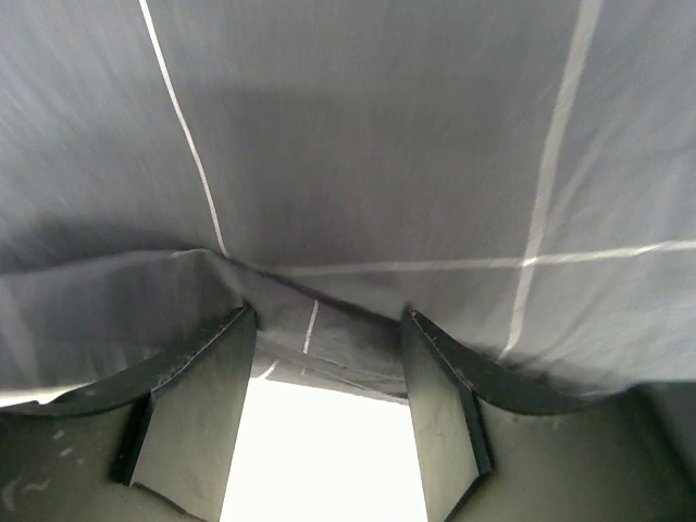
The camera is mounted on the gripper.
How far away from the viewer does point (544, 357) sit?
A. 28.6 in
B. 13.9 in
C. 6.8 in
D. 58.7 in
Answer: C
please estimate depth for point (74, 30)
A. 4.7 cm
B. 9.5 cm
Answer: B
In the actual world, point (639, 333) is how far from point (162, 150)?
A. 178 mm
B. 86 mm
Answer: A
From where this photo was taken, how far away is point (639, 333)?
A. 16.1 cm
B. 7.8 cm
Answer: A
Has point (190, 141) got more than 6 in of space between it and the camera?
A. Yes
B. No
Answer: B
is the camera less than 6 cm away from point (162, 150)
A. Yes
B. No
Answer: B
